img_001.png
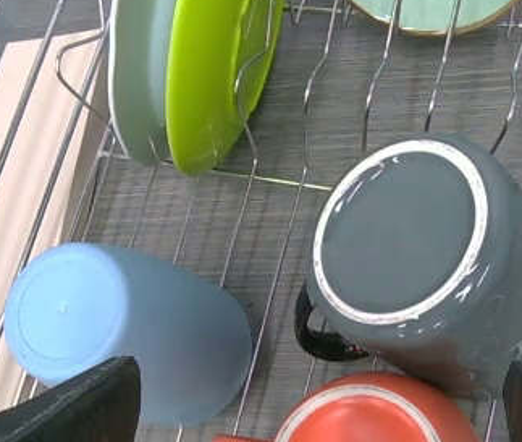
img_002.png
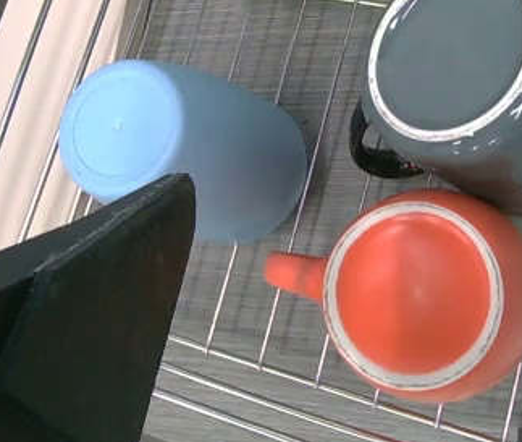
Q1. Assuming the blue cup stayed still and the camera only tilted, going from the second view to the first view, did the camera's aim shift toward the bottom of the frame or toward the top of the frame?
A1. Toward the top of the frame

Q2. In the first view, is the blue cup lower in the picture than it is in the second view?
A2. Yes

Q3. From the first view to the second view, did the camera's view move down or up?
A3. Down

